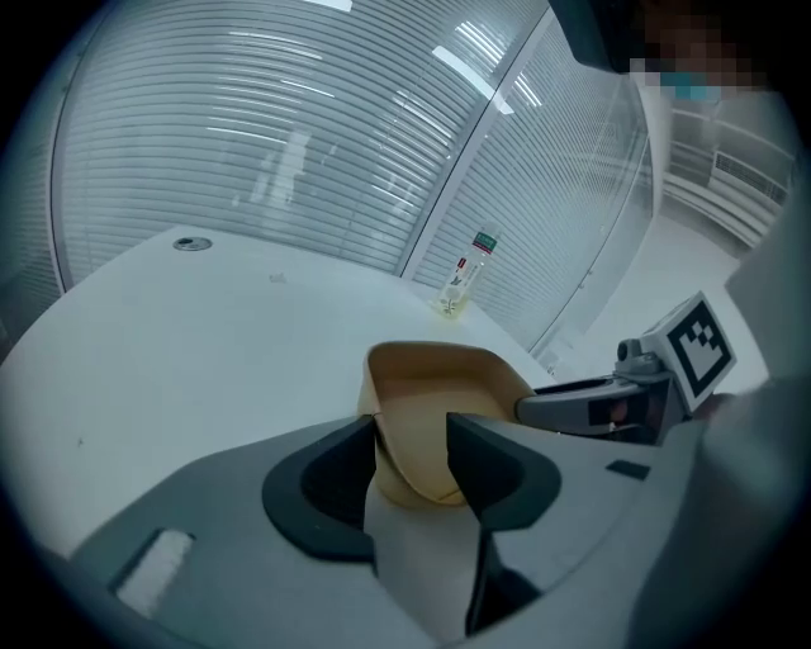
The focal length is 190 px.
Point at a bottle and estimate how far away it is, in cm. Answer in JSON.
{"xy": [451, 298], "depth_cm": 36.5}
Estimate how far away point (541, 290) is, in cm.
81.9
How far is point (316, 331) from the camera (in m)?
0.19
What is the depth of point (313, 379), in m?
0.15
